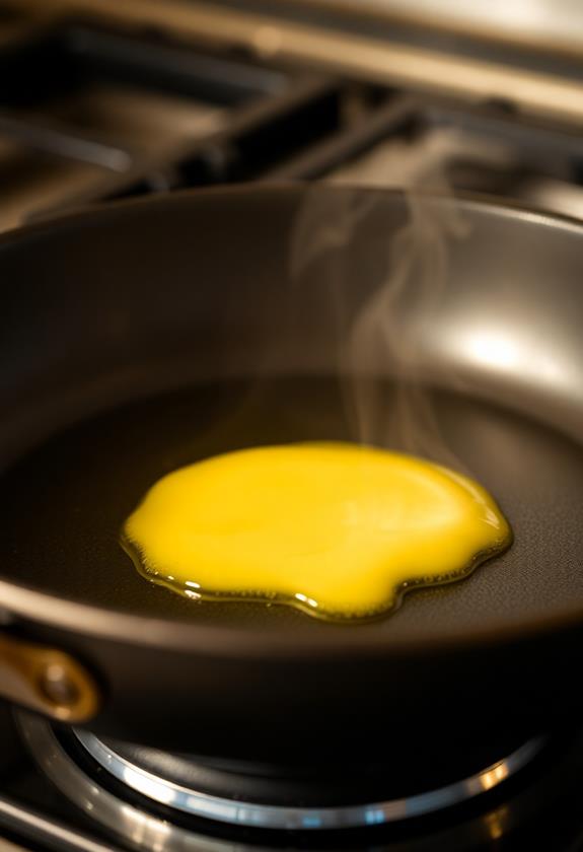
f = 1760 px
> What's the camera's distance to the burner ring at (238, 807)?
45.6 cm.
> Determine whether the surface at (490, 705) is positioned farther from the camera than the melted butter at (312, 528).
no
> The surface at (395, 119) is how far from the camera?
Approximately 72.3 cm.
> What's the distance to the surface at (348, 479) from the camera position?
Looks like 55.4 cm.
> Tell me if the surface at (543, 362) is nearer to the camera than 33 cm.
no
